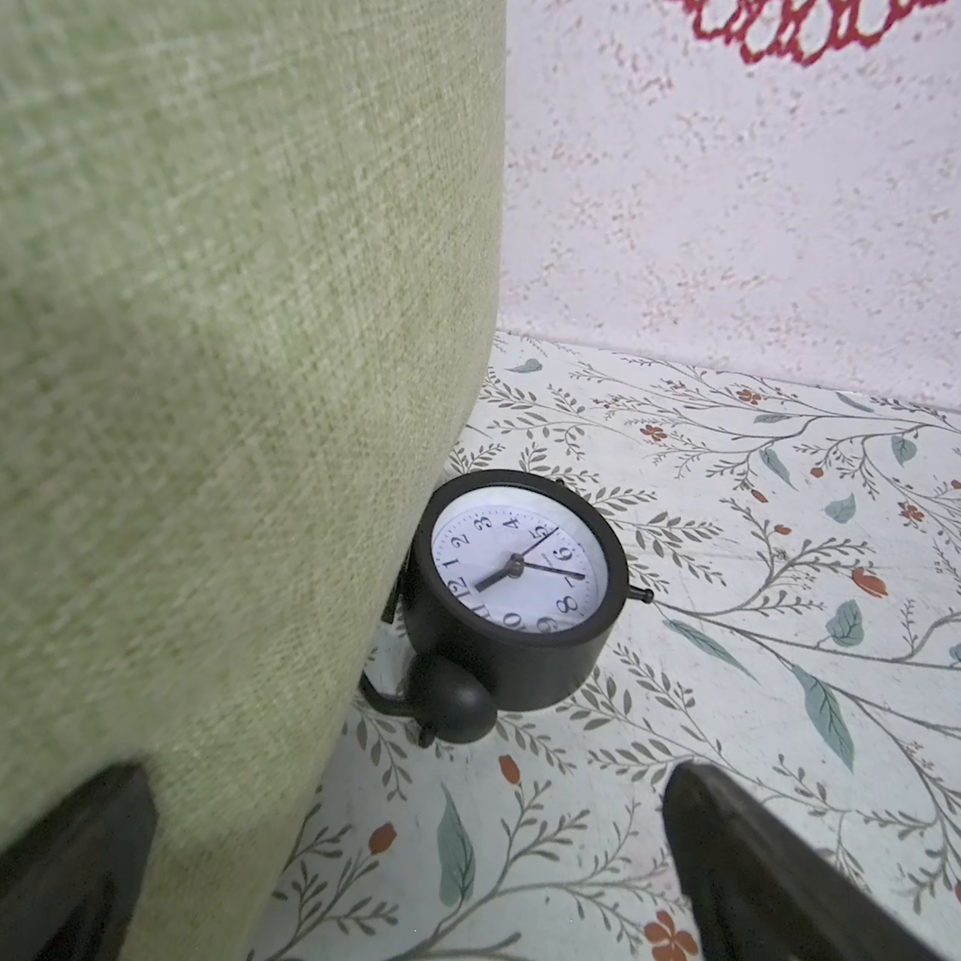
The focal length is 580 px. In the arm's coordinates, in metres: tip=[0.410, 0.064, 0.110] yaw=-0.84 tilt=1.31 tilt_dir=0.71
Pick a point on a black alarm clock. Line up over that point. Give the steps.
Black alarm clock: pixel (518, 575)
Spot straight below the gripper: (394, 947)
Offset right in the picture ≈ 0.044 m
Offset up in the picture ≈ 0.107 m
Picture right, in the arm's axes = (cos(yaw), sin(yaw)) = (cos(-0.84), sin(-0.84)) = (0.667, -0.745)
Picture up, in the arm's axes = (-sin(yaw), cos(yaw)) = (0.745, 0.667)
Move = offset right × picture right + offset up × picture up = 0.044 × (0.667, -0.745) + 0.107 × (0.745, 0.667) = (0.109, 0.039) m
Goal = tip + move = (0.410, 0.064) + (0.109, 0.039) = (0.519, 0.103) m
Distance to move = √(0.109² + 0.039²) = 0.116 m
Already lined up (within 0.02 m)? 0.116 ≥ 0.02, so no
